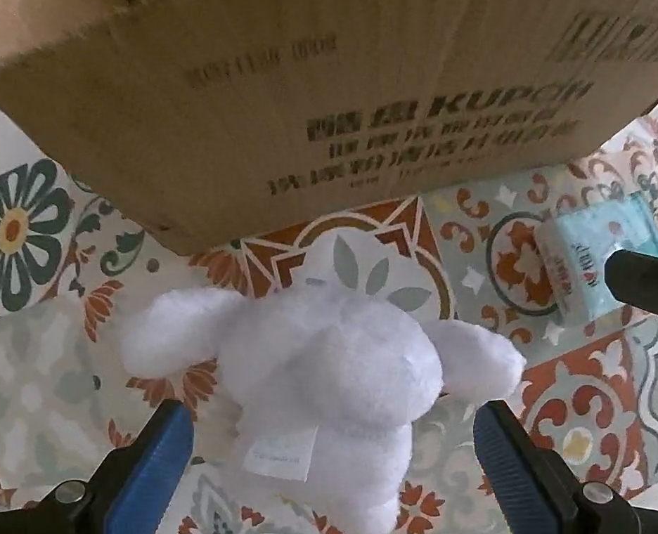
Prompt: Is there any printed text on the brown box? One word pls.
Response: Yes

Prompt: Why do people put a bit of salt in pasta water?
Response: It seasons the pasta as it cooks so it doesn't taste bland.

Prompt: Identify the one closer to the camera: the surface at (329, 402) or the surface at (225, 369). Tell me briefly.
Response: The surface at (329, 402) sits closer.

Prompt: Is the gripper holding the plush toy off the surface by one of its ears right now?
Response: No, the toy is lying on the patterned surface between the open jaws.

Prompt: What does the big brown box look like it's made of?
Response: It looks like it's made of cardboard.

Prompt: Looking at this photo, would you say the surface at (15, 231) is nearer to the camera than the surface at (475, 116)?
Response: nope

Prompt: the cardboard box located at (339, 96) further than 5 cm from cam
Response: yep

Prompt: I want to know how far the surface at (81, 452) is from the camera. Tell me briefly.
Response: 18.3 cm, roughly.

